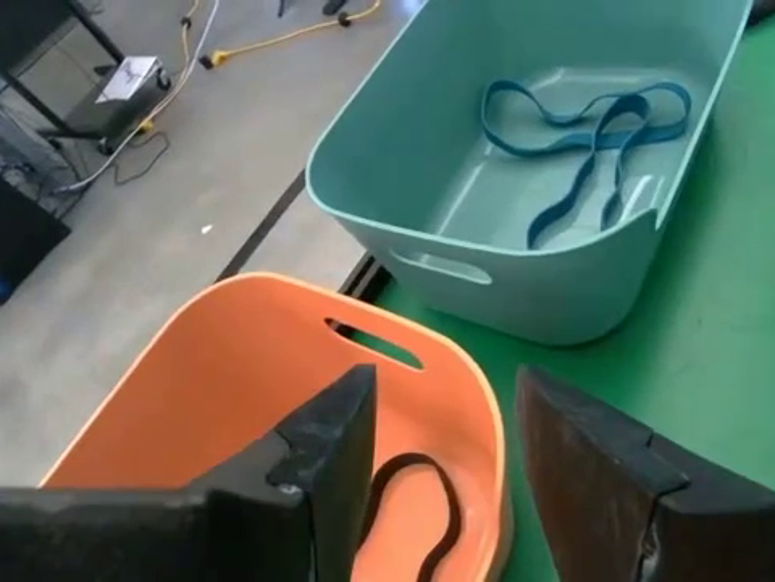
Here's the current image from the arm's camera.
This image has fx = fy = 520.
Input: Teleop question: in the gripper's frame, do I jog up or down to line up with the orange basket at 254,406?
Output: down
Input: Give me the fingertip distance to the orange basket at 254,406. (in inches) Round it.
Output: 9 in
